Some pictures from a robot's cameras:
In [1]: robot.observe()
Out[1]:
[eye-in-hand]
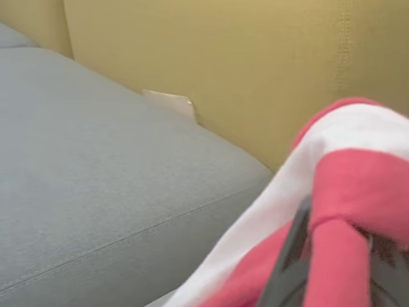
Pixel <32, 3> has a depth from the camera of 167.7 cm.
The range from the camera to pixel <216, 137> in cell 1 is 83.0 cm.
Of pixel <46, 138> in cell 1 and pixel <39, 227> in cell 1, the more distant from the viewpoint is pixel <46, 138> in cell 1.
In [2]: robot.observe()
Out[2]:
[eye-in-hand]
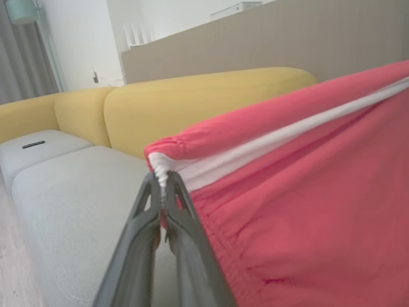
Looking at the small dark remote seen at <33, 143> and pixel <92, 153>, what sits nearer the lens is pixel <92, 153>.
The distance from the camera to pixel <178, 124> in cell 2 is 94.4 cm.
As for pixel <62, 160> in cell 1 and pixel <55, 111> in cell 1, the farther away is pixel <55, 111> in cell 1.
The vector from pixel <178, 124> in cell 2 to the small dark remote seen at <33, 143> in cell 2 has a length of 126.5 cm.
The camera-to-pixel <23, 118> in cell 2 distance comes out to 213.7 cm.
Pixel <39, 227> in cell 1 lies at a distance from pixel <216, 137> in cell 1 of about 35.6 cm.
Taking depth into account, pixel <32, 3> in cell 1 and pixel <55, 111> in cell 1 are 93.7 cm apart.
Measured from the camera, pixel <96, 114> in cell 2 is 149.2 cm away.
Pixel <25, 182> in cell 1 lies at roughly 65.2 cm from the camera.
